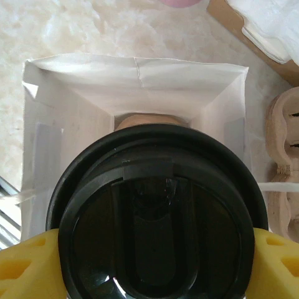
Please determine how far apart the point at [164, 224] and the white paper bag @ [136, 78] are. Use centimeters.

Around 10.3cm

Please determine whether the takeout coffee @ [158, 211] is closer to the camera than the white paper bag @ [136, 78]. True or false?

True

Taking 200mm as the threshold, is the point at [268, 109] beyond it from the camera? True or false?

True

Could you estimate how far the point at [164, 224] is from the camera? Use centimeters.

Around 8.3cm

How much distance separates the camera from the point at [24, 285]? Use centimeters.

Around 6.2cm

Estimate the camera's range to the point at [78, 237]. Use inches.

Around 3.2in

